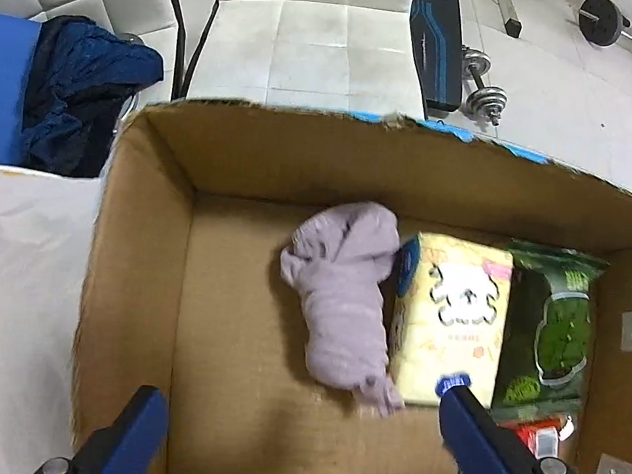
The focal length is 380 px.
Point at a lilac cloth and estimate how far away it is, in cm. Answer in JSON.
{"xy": [338, 257], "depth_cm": 19.3}
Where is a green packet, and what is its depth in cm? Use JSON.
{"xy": [547, 321], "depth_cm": 19.1}
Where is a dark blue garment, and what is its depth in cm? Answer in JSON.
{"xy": [84, 73], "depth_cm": 49.2}
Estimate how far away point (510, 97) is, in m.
1.075
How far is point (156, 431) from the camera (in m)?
0.098
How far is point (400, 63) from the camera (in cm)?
60.9
